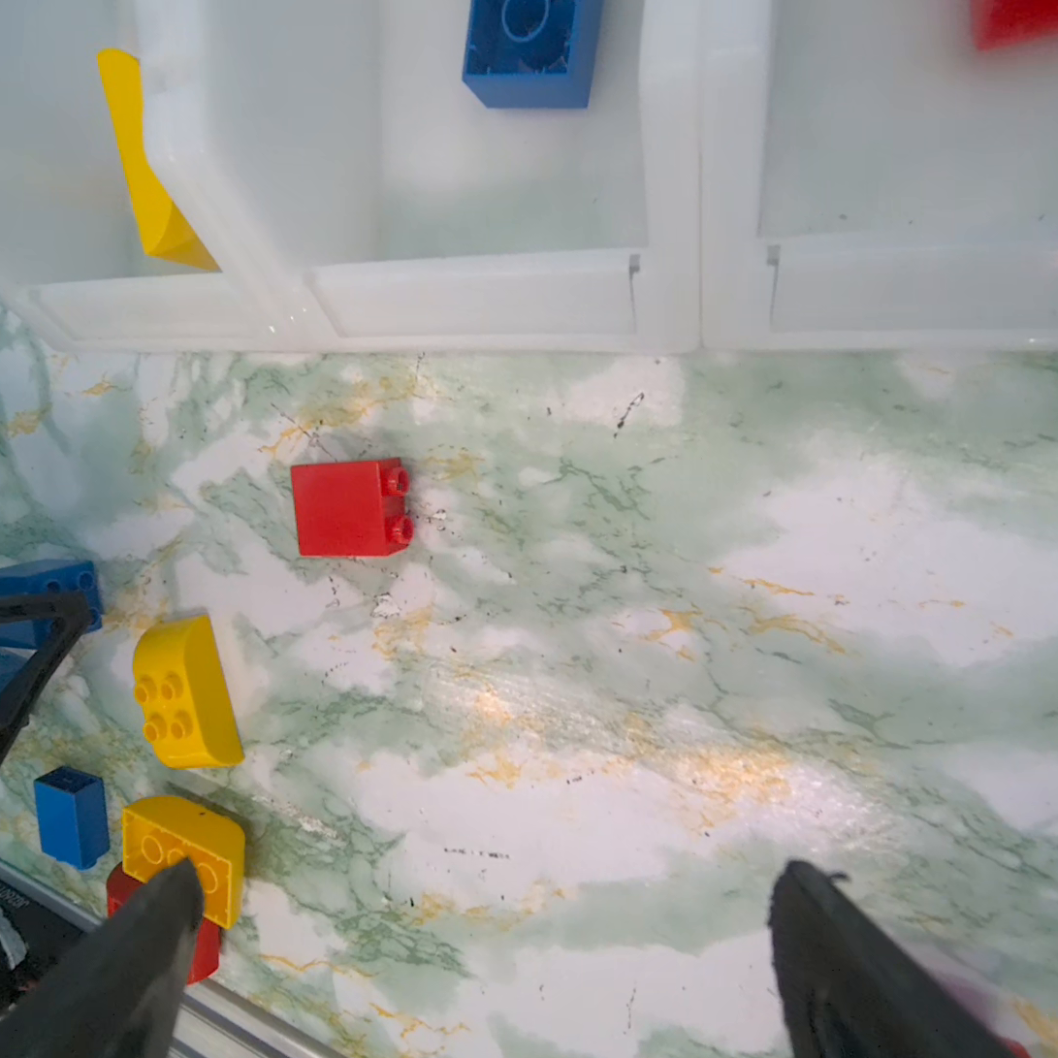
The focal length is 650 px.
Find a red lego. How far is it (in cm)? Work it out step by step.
Location: (346, 498)
Edges: (296, 514), (404, 505)
Size in the image = √((404 - 296)² + (514 - 505)²) = 108 px
Actual size ≈ 4.1 cm
Distance from the camera = focal length · actual size / size in the image = 650 · 4.1 / 108 = 24.7 cm
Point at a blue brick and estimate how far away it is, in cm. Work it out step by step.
Location: (534, 21)
Edges: (469, 26), (596, 40)
Size in the image = √((596 - 469)² + (40 - 26)²) = 128 px
Actual size ≈ 3.5 cm
Distance from the camera = focal length · actual size / size in the image = 650 · 3.5 / 128 = 17.8 cm
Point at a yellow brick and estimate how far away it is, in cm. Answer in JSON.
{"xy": [172, 829], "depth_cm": 28.4}
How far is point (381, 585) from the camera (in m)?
0.248
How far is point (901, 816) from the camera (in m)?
0.189
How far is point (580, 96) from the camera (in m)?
0.183
